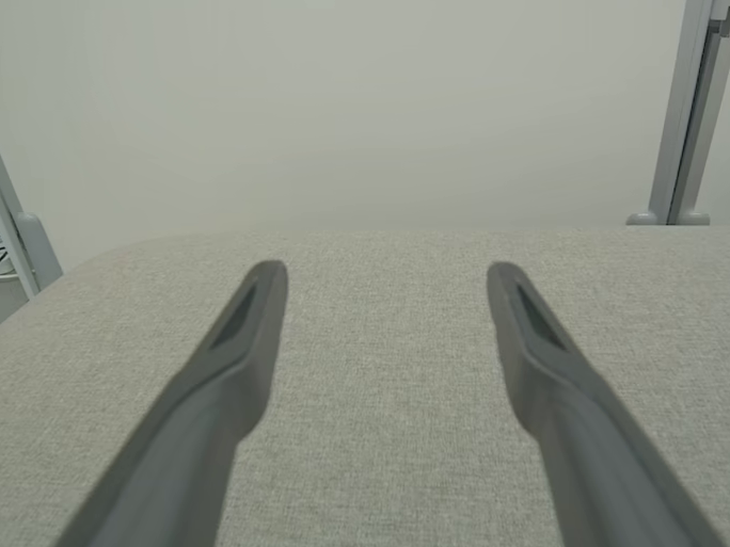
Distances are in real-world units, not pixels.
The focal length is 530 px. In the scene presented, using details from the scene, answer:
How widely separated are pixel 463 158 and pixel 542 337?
637 millimetres

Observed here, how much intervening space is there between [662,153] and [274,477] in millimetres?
633

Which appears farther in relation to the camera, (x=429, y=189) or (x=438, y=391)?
(x=429, y=189)

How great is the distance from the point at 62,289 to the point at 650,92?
66.2 centimetres

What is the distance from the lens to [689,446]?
0.748 feet

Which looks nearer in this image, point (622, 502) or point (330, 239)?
point (622, 502)

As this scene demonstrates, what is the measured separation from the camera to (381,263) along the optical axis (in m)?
0.401

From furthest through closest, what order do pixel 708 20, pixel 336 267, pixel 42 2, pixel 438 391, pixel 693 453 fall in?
pixel 42 2, pixel 708 20, pixel 336 267, pixel 438 391, pixel 693 453

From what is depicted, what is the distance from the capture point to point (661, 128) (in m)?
0.623

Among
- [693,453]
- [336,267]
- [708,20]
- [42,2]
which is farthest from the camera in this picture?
[42,2]

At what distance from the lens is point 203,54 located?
67.4 centimetres

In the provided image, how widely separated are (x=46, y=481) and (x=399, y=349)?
0.188 meters

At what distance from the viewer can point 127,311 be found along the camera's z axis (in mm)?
385

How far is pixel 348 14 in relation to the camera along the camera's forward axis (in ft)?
2.021

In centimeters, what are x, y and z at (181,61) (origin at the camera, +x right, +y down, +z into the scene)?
(-23.9, -27.9, 68.4)

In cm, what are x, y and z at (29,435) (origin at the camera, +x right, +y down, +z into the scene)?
(-17.7, 8.6, 29.1)

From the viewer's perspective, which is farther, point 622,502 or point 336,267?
point 336,267

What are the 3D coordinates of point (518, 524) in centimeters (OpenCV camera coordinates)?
(6.2, 10.2, 21.2)

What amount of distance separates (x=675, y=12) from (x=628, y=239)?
345mm

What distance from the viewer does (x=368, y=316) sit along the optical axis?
0.341 m

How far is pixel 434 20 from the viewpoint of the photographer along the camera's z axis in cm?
60.2

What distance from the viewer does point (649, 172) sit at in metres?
0.656

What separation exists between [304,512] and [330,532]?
0.016 meters
